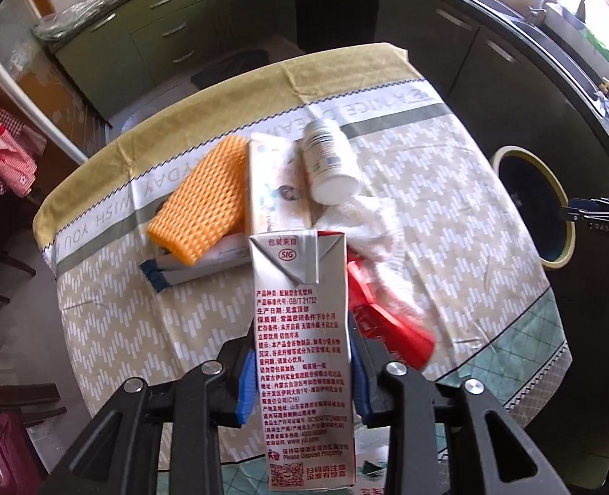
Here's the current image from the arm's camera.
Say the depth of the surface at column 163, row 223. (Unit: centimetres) I'd estimate 18.8 centimetres.
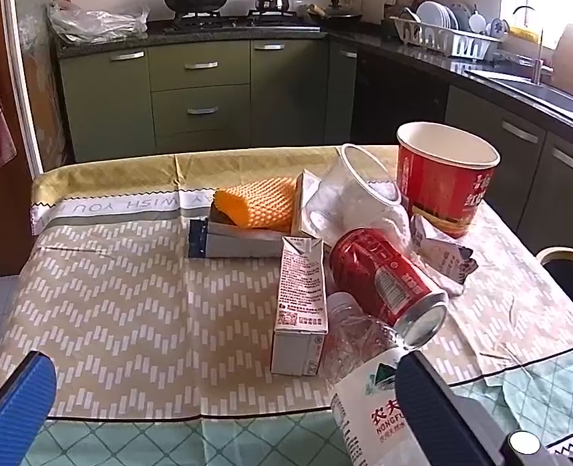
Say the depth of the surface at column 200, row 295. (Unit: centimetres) I'd estimate 36.7 centimetres.
